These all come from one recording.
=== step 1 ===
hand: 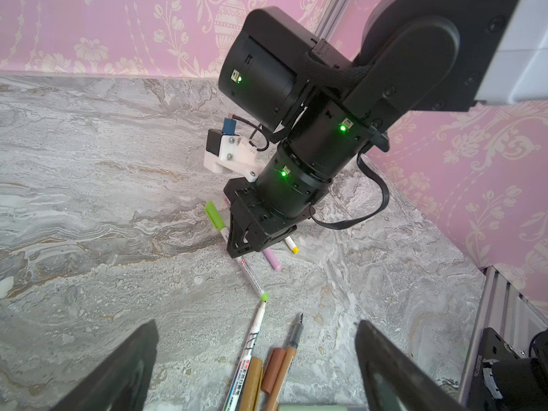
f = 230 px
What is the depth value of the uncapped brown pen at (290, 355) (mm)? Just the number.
261

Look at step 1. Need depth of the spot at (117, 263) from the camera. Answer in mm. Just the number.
243

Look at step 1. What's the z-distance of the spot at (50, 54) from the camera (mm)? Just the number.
352

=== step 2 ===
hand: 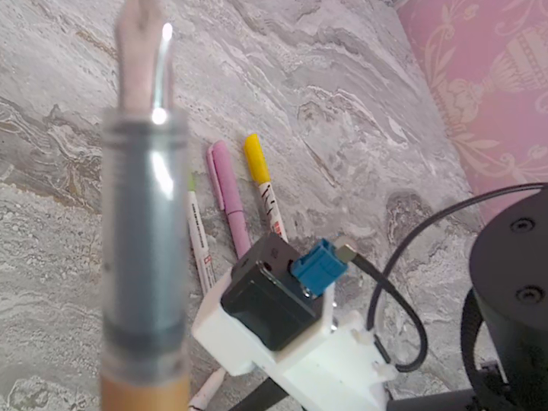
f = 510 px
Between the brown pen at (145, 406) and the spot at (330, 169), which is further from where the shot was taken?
spot at (330, 169)

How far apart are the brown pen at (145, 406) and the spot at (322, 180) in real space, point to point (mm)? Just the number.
461

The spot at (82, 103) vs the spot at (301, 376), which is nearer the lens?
spot at (301, 376)

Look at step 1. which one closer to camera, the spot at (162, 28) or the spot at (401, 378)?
spot at (401, 378)

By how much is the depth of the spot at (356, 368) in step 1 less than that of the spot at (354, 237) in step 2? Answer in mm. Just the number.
217

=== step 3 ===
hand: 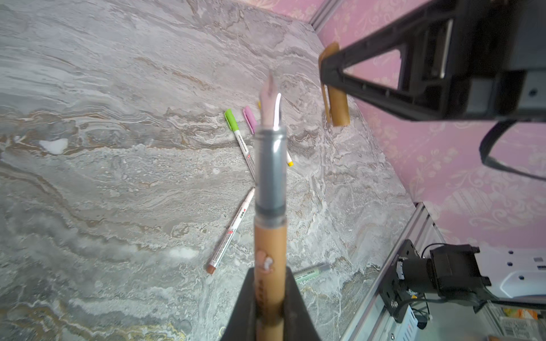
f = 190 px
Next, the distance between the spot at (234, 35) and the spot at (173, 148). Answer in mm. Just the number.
318

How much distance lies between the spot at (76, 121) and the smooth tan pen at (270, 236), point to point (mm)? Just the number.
294

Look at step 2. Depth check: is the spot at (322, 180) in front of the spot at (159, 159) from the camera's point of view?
Nope.

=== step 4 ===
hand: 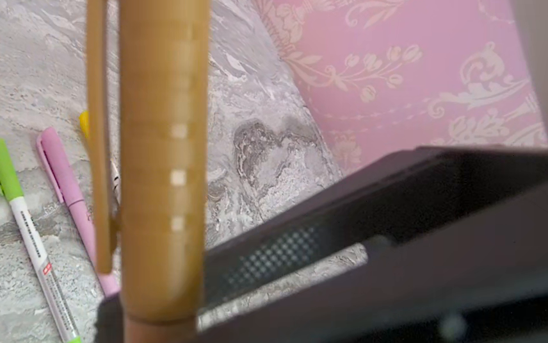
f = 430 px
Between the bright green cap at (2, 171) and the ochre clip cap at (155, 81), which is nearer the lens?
ochre clip cap

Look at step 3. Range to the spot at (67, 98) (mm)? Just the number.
232

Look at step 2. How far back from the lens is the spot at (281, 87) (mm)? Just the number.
529

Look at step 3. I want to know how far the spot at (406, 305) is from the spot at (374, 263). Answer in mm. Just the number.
96

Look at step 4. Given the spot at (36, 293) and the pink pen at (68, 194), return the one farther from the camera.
pink pen at (68, 194)

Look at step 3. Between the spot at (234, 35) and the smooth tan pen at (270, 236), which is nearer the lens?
smooth tan pen at (270, 236)

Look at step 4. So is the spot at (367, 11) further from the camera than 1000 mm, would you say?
Nope.

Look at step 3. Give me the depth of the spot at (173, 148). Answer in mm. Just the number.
277

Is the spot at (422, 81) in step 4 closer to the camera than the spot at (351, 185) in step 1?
Nope.

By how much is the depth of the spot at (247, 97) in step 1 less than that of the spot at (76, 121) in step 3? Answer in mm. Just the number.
53

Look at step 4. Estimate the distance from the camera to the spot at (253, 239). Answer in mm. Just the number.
85

